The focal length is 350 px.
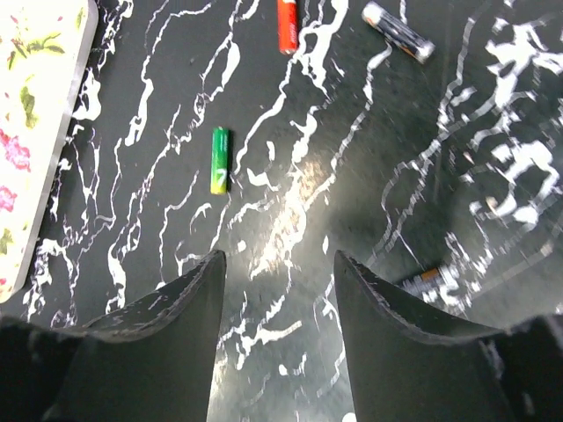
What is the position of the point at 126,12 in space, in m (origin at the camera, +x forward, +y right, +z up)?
(0.251, -0.117, 0.149)

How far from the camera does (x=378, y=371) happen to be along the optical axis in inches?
3.24

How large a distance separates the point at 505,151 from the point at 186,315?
0.174 meters

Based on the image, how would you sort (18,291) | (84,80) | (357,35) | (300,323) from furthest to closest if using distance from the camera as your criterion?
(18,291)
(84,80)
(300,323)
(357,35)

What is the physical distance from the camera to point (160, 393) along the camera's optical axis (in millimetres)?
70

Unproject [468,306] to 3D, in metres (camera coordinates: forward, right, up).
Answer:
(0.190, 0.102, -0.051)

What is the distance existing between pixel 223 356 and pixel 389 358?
20.7 centimetres

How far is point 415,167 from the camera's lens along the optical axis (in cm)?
19.2

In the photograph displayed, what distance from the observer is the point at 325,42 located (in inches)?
7.94

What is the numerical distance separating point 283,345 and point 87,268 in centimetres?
18.6

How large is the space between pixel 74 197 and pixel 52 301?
10.7 centimetres

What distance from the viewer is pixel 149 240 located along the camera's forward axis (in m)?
0.268

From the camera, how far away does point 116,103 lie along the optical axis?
0.866 feet

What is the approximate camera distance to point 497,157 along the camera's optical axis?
0.580ft

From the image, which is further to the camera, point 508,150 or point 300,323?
point 300,323

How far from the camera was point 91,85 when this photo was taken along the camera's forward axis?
0.891ft

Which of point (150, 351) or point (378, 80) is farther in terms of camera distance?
point (378, 80)
